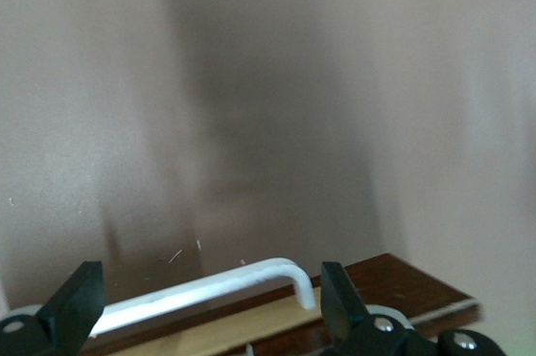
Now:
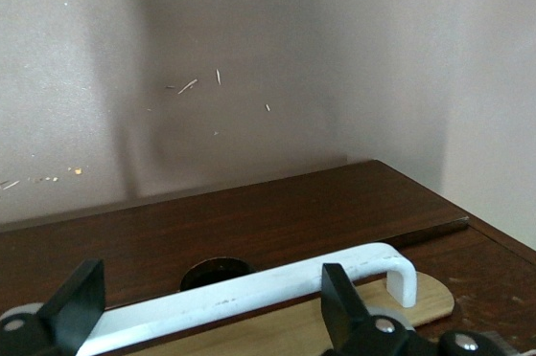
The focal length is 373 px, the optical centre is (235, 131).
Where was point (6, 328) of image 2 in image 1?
on the gripper
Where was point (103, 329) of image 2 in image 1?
moved
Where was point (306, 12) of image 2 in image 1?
[262, 187]
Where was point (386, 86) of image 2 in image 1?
[342, 230]
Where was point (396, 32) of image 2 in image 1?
[341, 187]
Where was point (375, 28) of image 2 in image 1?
[322, 187]
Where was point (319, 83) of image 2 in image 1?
[283, 238]
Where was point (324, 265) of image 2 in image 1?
on the gripper
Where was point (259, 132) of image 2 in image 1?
hidden
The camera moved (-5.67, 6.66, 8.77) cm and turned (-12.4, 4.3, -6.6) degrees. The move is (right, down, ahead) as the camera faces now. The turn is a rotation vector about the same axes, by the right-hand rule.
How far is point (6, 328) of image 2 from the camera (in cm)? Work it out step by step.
Same point in image 1: it moves with the camera, so can't triangulate
Depth by eye ≈ 10.3 cm
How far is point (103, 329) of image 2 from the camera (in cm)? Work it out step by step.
Same point in image 1: it moved, so can't triangulate
Depth by eye ≈ 13.5 cm
